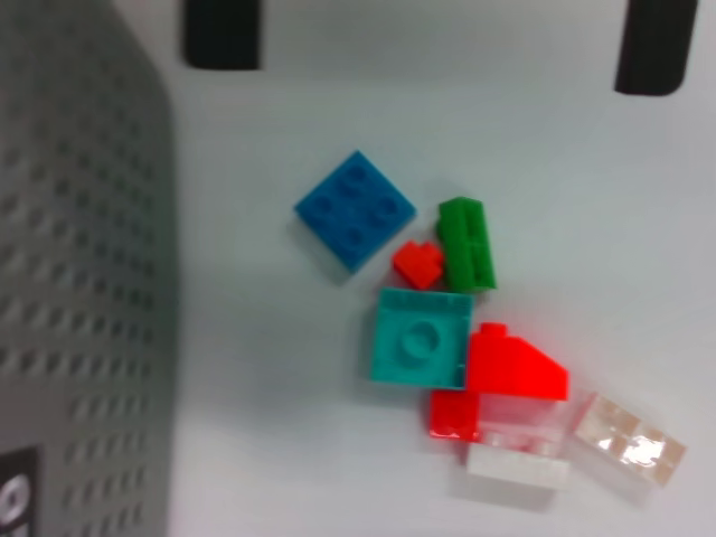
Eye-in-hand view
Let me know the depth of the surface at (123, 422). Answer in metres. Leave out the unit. 0.185
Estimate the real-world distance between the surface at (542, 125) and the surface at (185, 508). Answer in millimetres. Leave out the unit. 180
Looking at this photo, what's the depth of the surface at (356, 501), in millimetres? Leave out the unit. 226
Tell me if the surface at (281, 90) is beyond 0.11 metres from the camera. yes
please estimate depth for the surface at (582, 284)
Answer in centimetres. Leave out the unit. 23.1
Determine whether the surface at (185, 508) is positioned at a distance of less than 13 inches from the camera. yes
